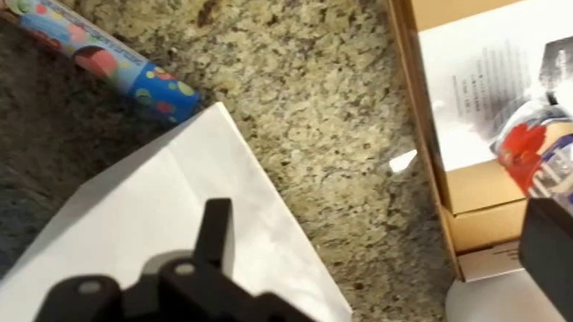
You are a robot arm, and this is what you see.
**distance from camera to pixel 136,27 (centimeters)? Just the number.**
45.1

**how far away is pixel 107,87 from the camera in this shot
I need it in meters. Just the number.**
0.477

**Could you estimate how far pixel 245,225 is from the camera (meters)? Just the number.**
0.374

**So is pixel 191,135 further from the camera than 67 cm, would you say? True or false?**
False.

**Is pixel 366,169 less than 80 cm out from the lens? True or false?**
True.

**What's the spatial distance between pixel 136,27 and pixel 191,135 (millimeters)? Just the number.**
146

